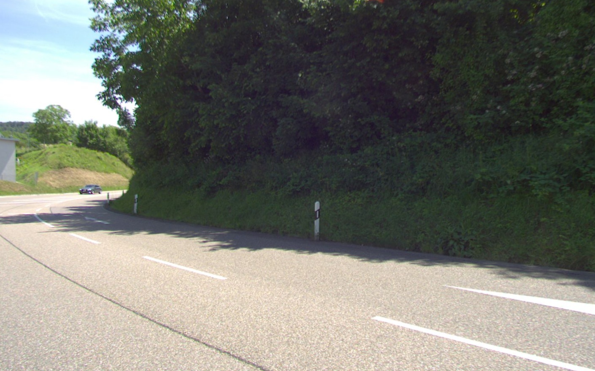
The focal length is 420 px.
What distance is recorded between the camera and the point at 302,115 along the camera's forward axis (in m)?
14.9

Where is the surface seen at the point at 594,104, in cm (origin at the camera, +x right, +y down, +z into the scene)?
(711, -189, 1019)

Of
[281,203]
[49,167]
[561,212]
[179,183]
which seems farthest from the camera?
[49,167]

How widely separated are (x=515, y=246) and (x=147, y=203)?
22.2 metres

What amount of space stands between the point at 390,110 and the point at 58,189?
61.0m

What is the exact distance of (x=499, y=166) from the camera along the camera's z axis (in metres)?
11.1

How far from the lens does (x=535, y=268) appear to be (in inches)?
320

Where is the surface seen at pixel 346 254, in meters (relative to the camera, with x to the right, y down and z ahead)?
(1.24, 1.72, 10.79)

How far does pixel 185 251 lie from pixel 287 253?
2.83 metres

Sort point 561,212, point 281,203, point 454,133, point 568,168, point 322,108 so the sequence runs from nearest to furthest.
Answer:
point 561,212, point 568,168, point 454,133, point 281,203, point 322,108

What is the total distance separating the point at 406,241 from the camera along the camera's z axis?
1041 centimetres

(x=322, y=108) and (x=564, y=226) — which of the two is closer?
(x=564, y=226)

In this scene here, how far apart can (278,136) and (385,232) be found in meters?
8.55

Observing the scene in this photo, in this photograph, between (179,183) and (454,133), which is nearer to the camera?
(454,133)

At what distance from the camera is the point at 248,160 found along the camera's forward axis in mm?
19737

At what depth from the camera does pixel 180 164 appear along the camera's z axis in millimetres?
26725

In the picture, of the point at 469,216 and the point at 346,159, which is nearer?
the point at 469,216

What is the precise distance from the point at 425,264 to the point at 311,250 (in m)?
3.29

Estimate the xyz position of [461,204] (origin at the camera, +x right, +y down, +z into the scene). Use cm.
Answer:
(406, 45, 1050)

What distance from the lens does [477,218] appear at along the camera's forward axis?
9.85m

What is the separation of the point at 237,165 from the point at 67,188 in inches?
2176

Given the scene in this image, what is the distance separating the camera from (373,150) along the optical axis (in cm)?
1445

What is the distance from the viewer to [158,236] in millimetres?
15831
